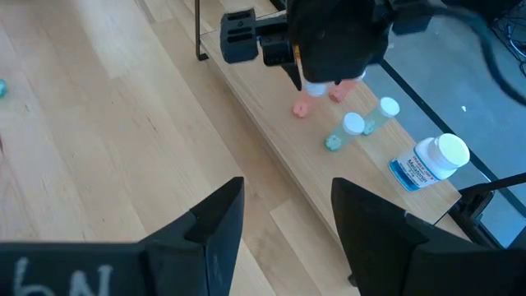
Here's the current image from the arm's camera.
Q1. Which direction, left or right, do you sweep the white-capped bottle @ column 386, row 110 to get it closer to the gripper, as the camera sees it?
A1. left

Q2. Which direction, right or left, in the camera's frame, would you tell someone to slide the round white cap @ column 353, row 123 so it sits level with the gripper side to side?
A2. left

